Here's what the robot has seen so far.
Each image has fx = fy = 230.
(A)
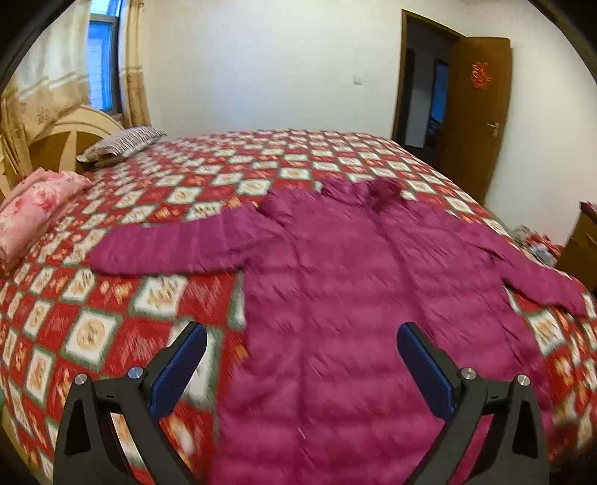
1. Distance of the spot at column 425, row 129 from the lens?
3.255 meters
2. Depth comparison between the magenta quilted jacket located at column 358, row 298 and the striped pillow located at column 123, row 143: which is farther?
The striped pillow
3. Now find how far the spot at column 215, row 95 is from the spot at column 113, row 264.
2.082 meters
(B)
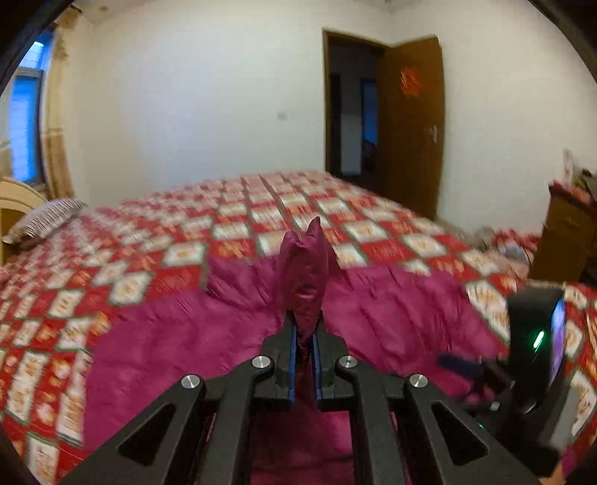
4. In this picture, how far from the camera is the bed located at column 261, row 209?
0.648 meters
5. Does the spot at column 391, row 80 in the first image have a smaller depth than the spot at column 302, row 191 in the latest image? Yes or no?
No
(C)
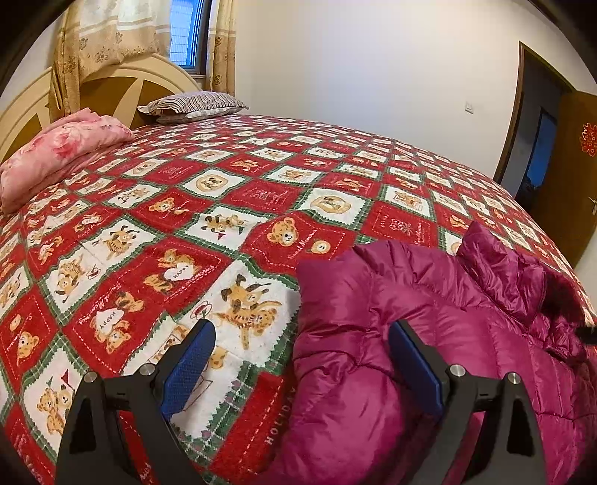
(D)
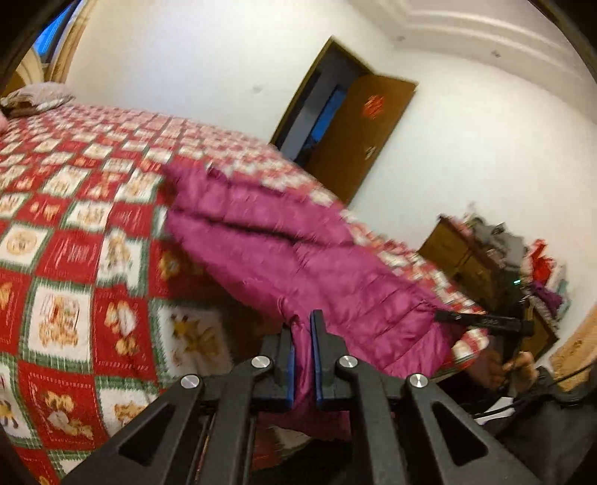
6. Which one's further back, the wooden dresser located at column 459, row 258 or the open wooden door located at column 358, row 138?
The open wooden door
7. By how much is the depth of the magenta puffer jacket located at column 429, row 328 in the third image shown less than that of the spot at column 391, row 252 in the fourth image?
0.548 meters
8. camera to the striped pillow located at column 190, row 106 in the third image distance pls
0.869 meters
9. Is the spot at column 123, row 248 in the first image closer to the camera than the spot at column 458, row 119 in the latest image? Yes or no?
Yes
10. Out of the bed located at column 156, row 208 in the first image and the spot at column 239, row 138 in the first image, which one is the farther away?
The spot at column 239, row 138 in the first image
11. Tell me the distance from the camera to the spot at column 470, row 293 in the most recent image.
1.122 meters
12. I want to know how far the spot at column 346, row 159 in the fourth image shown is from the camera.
2.506 meters
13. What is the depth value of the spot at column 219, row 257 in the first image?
0.321 meters
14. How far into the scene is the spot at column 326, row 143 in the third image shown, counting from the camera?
0.576 meters
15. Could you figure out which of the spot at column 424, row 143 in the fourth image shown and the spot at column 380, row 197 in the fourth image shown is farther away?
The spot at column 380, row 197 in the fourth image shown
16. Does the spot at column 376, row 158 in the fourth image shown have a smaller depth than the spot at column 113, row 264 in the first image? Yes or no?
No
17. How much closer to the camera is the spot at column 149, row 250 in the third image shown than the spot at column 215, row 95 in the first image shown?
1.448 meters
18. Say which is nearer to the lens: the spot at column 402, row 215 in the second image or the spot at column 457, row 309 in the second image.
The spot at column 457, row 309 in the second image
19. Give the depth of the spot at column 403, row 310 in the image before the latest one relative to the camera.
0.126 meters
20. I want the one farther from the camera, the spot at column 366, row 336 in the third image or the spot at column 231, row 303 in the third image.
The spot at column 231, row 303 in the third image
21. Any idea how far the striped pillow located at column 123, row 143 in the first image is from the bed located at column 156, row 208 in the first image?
0.970 meters
